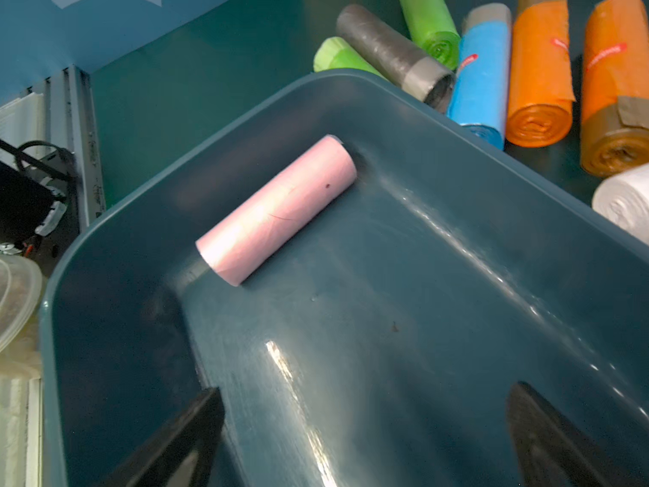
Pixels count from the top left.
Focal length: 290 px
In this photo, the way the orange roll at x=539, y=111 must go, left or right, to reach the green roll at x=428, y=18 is left.
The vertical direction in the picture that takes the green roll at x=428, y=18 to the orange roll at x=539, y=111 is down.
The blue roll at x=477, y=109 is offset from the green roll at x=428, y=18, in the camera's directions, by 0.022 metres right, 0.109 metres down and 0.059 metres back.
